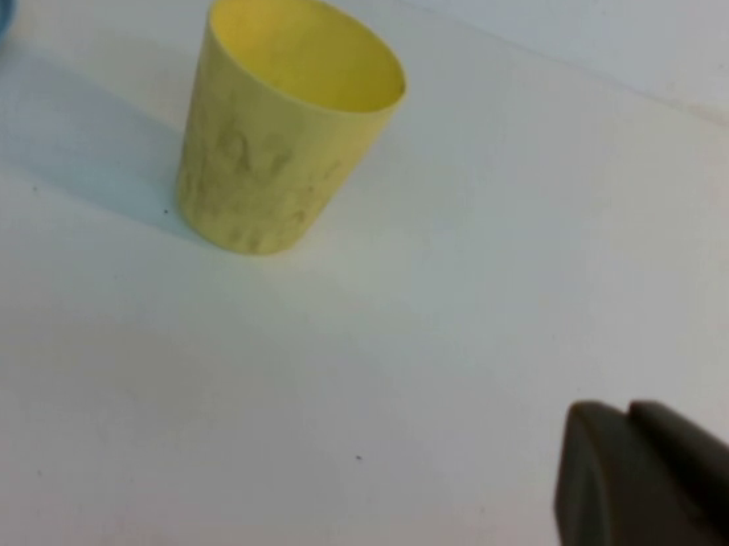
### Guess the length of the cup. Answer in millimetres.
Measured end to end, the cup is approximately 104 millimetres.

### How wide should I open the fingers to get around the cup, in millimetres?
The width across the cup works out to 69 millimetres.

